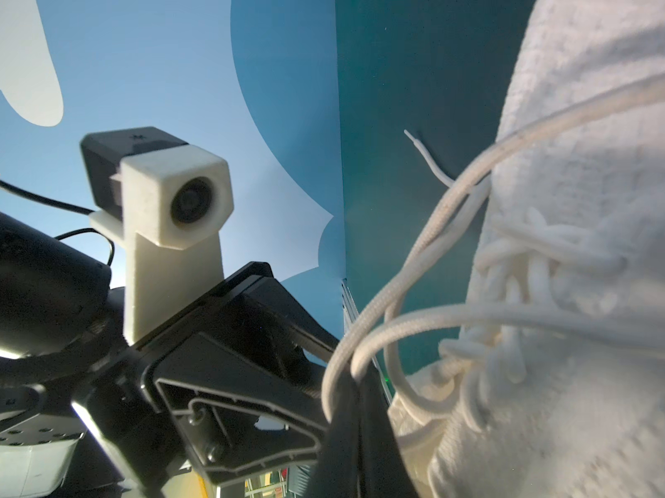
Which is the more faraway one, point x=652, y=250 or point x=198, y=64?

point x=198, y=64

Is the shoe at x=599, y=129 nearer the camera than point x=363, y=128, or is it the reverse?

shoe at x=599, y=129

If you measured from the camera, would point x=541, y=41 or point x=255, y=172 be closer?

point x=541, y=41

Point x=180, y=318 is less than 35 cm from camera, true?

yes

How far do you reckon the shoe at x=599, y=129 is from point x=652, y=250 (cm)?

2.8

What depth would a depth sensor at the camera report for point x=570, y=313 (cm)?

6.3

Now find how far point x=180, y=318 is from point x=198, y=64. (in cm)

57.2

